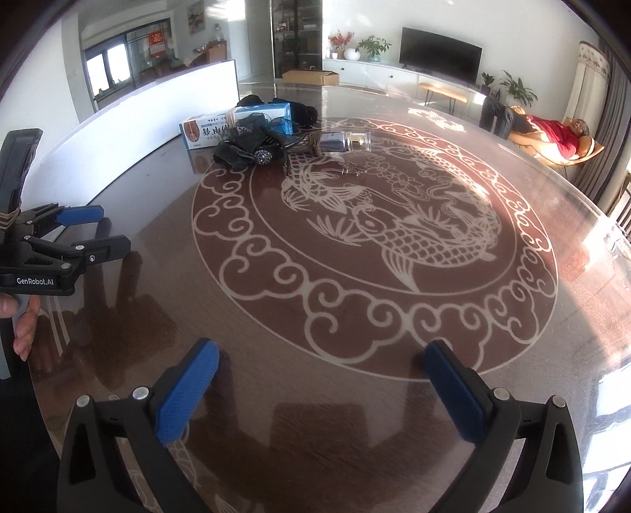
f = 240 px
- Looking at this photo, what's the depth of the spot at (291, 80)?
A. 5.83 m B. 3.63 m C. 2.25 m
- C
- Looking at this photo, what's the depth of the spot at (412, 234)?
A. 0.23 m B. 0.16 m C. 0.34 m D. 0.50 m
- B
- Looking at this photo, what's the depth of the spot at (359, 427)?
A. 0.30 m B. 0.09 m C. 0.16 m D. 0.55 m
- B
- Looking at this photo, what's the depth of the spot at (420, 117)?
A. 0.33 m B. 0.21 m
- A
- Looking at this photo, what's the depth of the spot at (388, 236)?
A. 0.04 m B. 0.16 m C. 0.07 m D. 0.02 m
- B
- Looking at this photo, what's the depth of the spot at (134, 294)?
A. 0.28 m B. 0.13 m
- B
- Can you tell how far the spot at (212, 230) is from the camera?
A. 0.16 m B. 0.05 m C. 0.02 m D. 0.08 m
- A
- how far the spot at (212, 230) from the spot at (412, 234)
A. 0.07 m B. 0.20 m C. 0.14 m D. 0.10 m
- C
